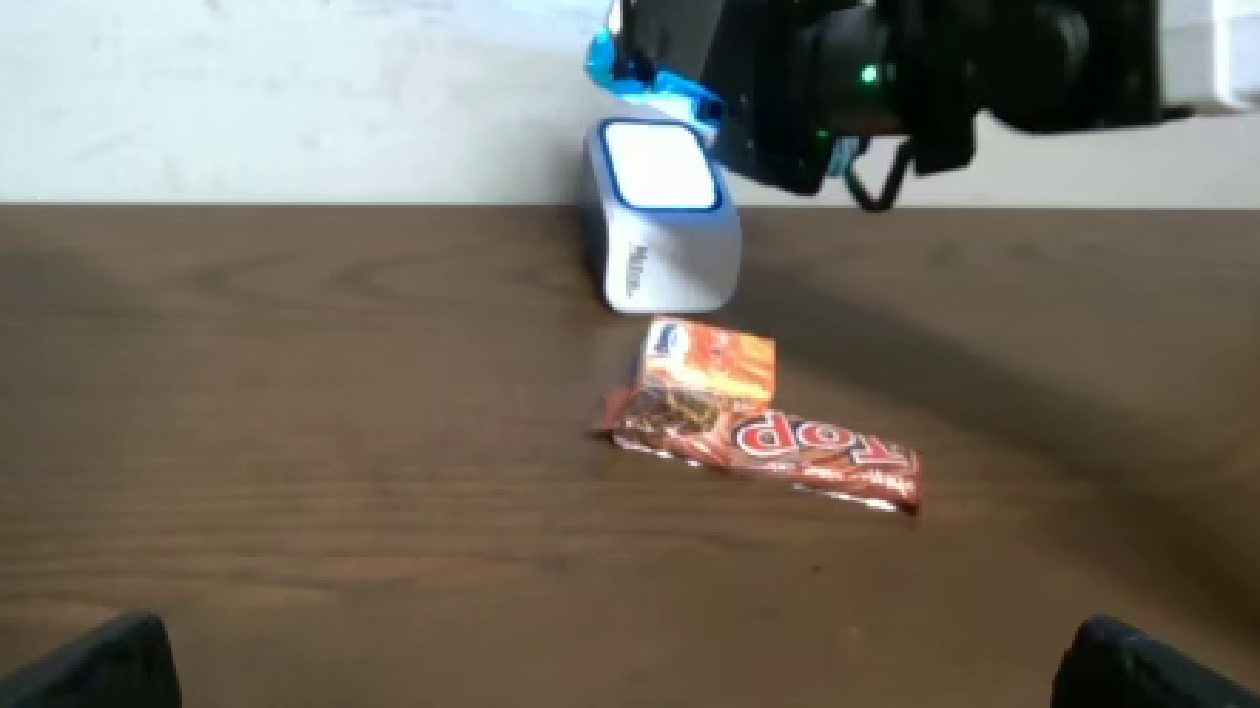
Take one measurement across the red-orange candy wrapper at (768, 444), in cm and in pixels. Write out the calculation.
Real size: about 16.5 cm
Endpoints: (607, 406), (917, 480)
Apparent size = sqrt((917 - 607)^2 + (480 - 406)^2) = 319 px
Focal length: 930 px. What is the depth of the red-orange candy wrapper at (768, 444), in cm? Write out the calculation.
Depth = focal length * real size / apparent size = 930 * 16.5 / 319 = 48.1 cm
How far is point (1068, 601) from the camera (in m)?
0.436
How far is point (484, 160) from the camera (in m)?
0.662
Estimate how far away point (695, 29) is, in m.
0.427
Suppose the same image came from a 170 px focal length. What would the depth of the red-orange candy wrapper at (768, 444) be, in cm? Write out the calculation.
Depth = focal length * real size / apparent size = 170 * 16.5 / 319 = 8.8 cm
